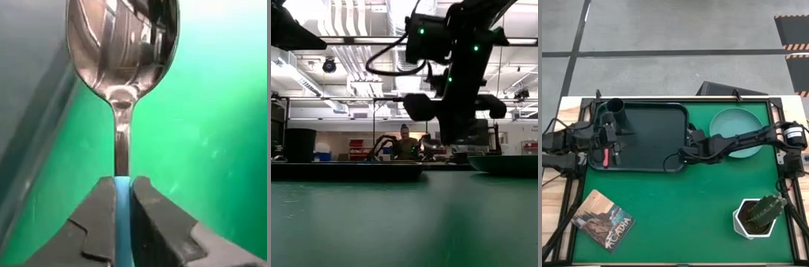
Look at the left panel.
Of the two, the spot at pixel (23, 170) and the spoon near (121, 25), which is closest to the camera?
The spoon near (121, 25)

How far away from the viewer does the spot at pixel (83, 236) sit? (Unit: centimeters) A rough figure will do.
7cm

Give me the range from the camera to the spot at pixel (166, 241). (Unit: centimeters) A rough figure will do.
7cm

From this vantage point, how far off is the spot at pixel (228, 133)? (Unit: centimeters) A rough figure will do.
20cm

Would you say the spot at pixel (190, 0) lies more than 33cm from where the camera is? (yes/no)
No

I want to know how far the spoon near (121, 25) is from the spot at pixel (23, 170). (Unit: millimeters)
88mm

